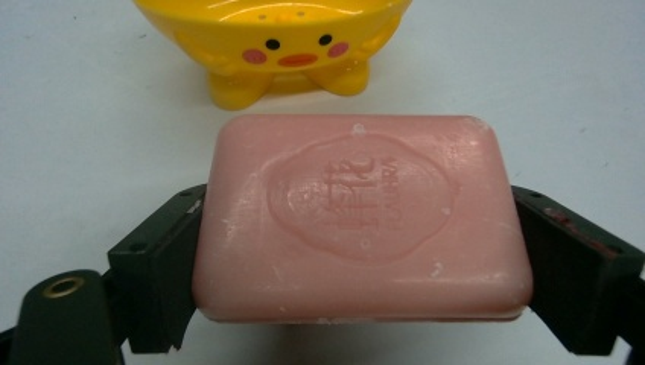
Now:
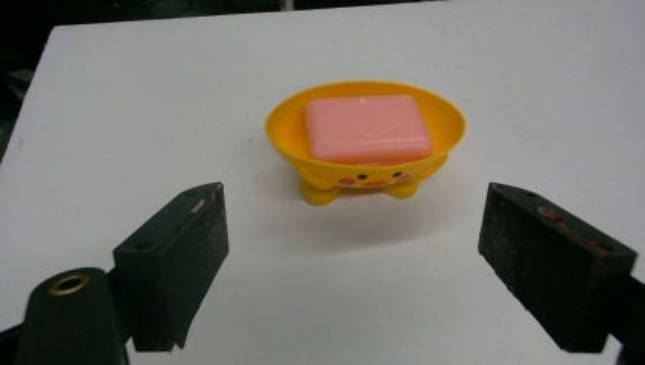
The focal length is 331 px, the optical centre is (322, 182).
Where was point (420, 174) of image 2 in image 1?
[364, 45]
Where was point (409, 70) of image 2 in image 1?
out of view
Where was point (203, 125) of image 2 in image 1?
[75, 18]
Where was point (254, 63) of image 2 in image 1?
out of view
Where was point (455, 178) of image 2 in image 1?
[419, 68]
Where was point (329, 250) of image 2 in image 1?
hidden
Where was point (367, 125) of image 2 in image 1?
out of view
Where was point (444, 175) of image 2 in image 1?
[405, 65]
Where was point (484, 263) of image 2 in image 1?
hidden
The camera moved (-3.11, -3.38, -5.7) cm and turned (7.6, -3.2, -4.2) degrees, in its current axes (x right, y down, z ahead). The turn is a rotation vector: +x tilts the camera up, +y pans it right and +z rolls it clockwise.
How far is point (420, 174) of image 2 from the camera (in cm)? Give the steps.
Match in image 1: (364, 45)
Lens distortion: small
Corrected for the turn = (364, 45) rotated by (-7.6, 3.2, 4.2) degrees = (389, 97)
Disparity in y = 97 - 174 = -77 px
Pixels from centre = 97 - 182 = -85 px
Depth = (focal length × move down - pixels from centre × move ahead) / disparity = (331 × (-3.38) - (-85) × (-5.7)) / (-77) = (-1118.78 - 484.5) / (-77) = -1603.28 / (-77) = 20.8 cm
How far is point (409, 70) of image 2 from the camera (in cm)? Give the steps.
Match in image 1: out of view, so can't triangulate
Estimated depth ≈ 33.2 cm
